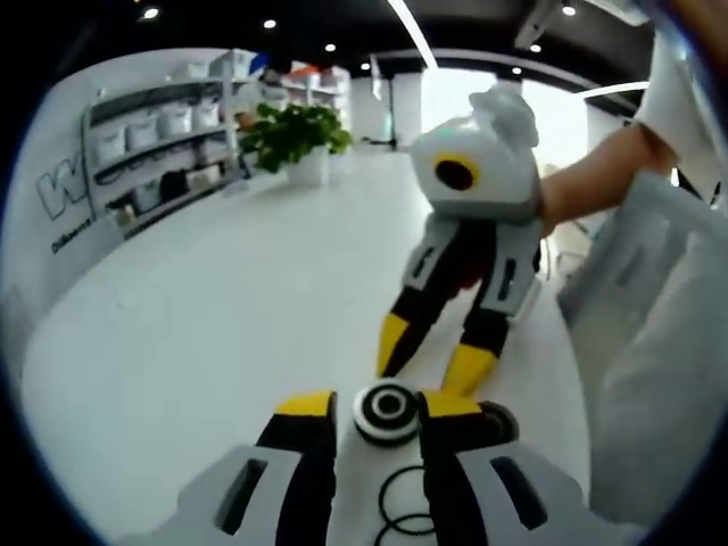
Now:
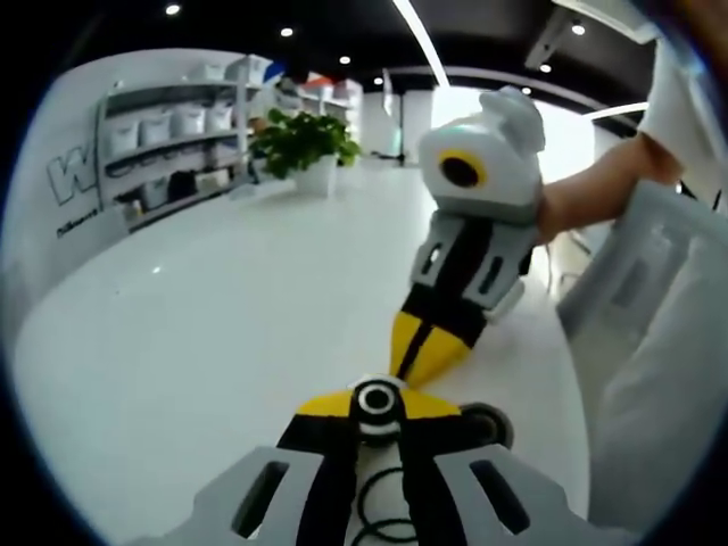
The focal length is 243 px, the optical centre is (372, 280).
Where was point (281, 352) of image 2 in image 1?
[289, 359]
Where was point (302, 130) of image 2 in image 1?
[291, 123]
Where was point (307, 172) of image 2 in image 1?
[299, 164]
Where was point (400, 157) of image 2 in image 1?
[392, 142]
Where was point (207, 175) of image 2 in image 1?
[198, 173]
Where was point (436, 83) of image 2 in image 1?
[424, 66]
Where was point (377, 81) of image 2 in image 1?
[364, 66]
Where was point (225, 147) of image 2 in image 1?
[214, 143]
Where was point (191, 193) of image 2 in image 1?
[183, 193]
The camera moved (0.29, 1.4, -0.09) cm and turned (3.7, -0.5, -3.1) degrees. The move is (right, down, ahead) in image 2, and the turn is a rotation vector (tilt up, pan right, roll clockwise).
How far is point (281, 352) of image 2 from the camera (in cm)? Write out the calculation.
Match in image 1: (289, 359)
Lens distortion: too large to triangulate
Depth ≈ 17.3 cm
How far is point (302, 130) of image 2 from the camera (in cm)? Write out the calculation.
Match in image 1: (291, 123)
Lens distortion: too large to triangulate
Depth ≈ 59.9 cm
